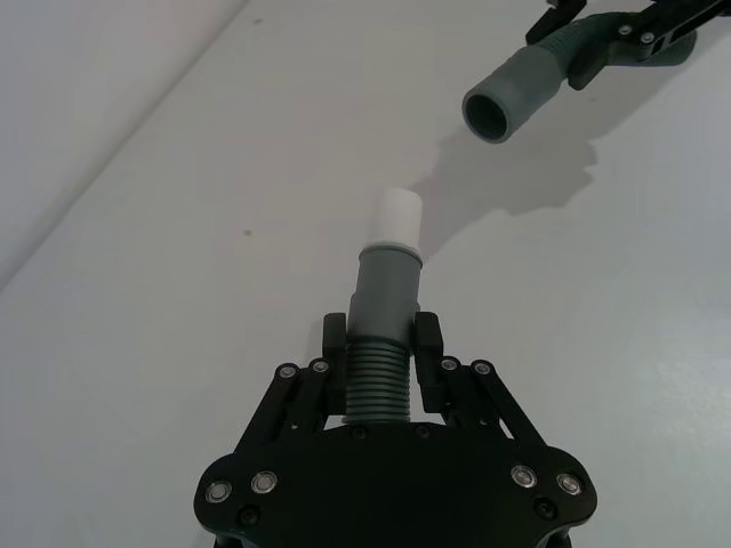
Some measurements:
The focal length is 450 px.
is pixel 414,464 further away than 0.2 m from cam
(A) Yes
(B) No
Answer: B
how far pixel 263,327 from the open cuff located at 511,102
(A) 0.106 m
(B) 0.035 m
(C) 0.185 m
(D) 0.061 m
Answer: C
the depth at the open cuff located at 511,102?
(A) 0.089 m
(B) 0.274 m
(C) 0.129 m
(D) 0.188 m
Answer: D
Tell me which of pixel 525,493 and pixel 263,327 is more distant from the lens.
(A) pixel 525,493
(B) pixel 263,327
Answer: B
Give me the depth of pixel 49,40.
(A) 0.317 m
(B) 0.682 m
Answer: A
